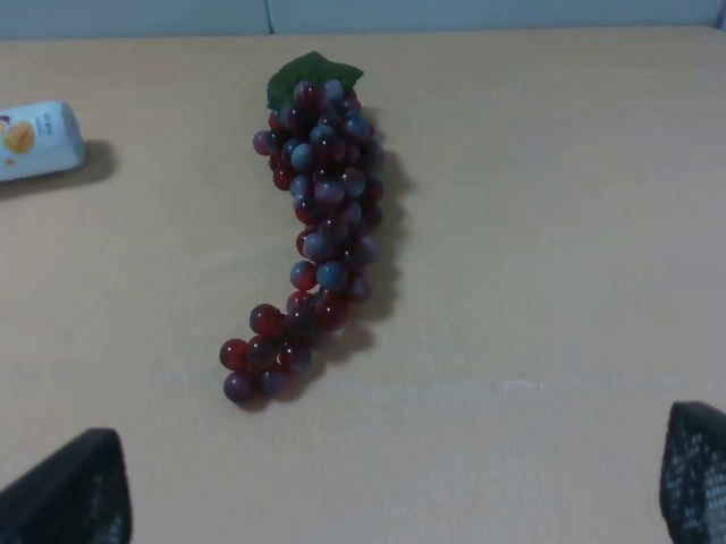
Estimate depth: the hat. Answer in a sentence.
The camera can't see the hat from here.

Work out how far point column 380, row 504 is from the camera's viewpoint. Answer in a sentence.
It's about 0.355 m away.

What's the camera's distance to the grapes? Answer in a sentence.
That's 0.434 m.

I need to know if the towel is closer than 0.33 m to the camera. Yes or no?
I can't spot any towel.

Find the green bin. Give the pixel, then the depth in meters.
I can't find the green bin in this picture.

